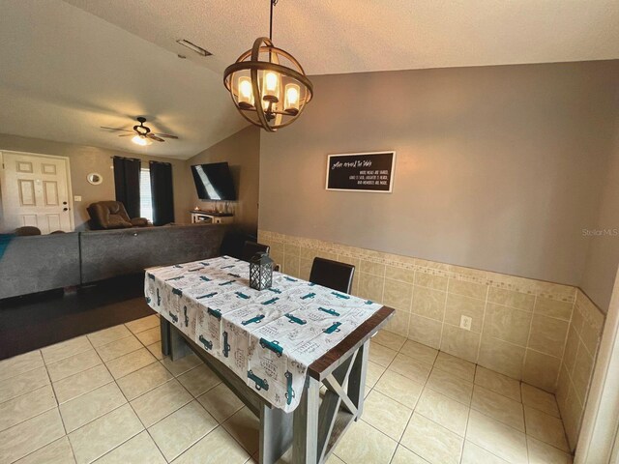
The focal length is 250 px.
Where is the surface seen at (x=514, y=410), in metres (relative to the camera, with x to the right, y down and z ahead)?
(1.34, 1.17, 1.63)

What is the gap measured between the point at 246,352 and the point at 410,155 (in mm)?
2052

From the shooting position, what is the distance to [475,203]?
197 cm

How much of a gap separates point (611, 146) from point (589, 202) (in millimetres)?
340

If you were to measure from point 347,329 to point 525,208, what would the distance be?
1635 mm

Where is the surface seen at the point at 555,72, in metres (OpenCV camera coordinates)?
(1.62, -1.05, 1.63)

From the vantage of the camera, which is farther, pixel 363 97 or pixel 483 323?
pixel 363 97

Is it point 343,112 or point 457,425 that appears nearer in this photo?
point 457,425

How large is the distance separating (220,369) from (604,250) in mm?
2312

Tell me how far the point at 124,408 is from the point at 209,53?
2.88m

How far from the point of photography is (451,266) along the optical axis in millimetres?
2109

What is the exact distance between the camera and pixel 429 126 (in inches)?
83.8

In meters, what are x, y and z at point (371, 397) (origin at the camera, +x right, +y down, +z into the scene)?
(0.43, 1.13, 1.70)

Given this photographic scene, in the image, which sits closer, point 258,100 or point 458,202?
point 258,100

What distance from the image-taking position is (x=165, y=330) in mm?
1948

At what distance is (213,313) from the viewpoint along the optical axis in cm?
126

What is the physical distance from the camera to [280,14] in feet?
5.42

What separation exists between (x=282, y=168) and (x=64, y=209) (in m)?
5.14

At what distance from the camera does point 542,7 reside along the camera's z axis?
119 cm

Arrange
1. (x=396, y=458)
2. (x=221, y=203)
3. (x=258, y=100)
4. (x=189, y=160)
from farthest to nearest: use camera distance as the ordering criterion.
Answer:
(x=189, y=160)
(x=221, y=203)
(x=396, y=458)
(x=258, y=100)

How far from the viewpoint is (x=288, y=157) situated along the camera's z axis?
3.10 metres

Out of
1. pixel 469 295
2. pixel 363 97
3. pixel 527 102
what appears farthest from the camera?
pixel 363 97

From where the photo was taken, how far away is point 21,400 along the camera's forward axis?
1.52 meters
